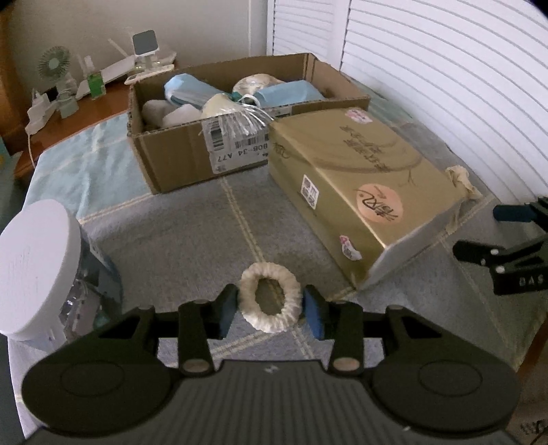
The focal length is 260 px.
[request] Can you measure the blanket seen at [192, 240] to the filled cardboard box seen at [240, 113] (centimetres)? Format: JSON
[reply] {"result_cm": 10}
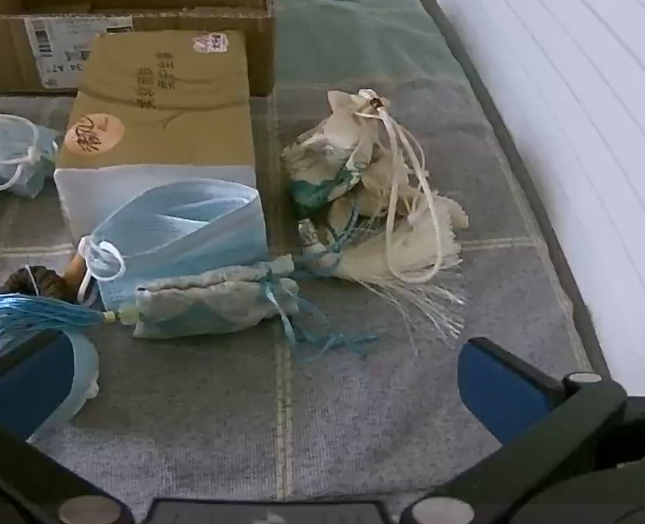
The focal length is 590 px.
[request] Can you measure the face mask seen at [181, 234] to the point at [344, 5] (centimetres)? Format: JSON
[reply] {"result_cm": 33}
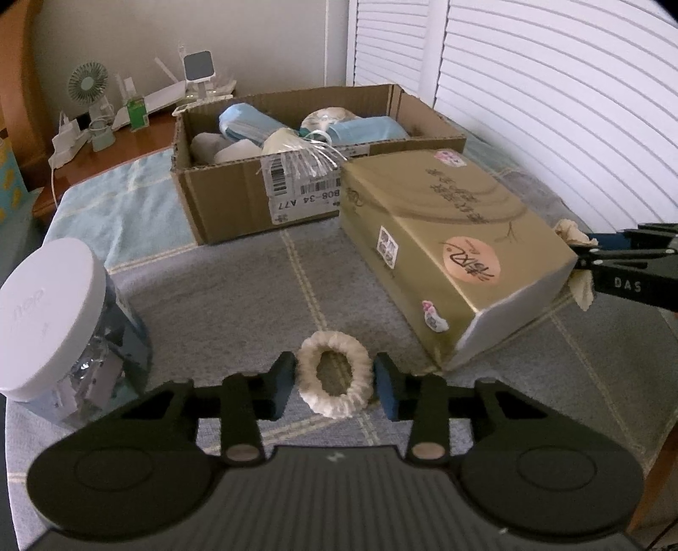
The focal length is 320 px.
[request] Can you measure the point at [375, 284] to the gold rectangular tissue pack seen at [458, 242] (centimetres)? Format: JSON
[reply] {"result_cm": 7}
